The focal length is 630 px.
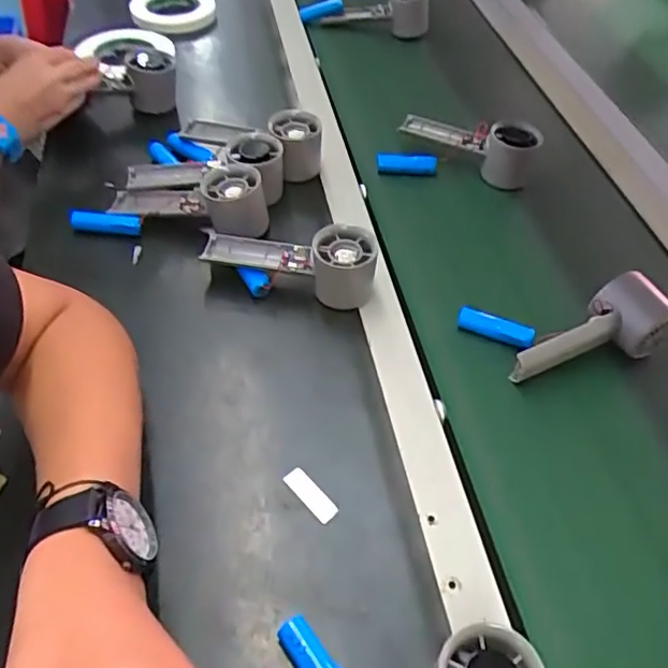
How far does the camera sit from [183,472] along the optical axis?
1.529 ft

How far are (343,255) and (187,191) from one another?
17.1 cm

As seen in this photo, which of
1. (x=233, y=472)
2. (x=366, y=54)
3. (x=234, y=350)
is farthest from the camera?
(x=366, y=54)

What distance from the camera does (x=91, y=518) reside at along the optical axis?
27.8 centimetres

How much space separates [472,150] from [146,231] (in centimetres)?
36.5

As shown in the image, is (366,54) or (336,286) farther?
(366,54)

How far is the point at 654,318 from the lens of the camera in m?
0.528

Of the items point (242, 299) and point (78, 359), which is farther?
point (242, 299)

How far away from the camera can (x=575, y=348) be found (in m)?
0.530

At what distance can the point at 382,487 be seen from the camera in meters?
0.456

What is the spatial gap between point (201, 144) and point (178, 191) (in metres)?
0.097

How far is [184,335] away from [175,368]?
0.041 m

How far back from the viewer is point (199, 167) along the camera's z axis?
628 millimetres

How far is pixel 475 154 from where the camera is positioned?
2.307ft

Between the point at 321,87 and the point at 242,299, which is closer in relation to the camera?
the point at 242,299

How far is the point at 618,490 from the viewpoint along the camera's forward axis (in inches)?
20.07

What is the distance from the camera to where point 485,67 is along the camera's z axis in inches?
42.51

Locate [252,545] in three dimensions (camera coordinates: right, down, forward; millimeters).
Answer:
(-55, 144, 429)

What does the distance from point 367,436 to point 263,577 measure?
128 millimetres

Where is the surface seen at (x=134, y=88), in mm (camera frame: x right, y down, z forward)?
(-226, -279, 716)

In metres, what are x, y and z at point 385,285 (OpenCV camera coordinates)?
(0.049, -0.047, 0.600)

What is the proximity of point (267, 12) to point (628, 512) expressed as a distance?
0.794m

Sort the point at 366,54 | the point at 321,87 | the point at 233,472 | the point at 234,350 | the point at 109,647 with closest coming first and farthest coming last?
the point at 109,647, the point at 233,472, the point at 234,350, the point at 321,87, the point at 366,54
